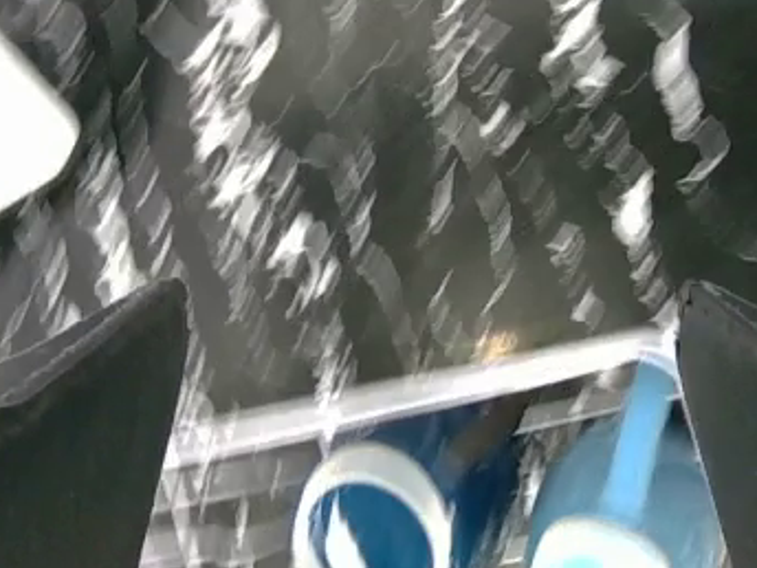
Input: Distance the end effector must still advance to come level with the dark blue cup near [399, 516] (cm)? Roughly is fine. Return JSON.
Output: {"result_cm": 4}
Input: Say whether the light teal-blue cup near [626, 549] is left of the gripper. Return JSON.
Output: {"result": false}
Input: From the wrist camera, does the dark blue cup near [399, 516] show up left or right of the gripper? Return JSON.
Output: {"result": "left"}
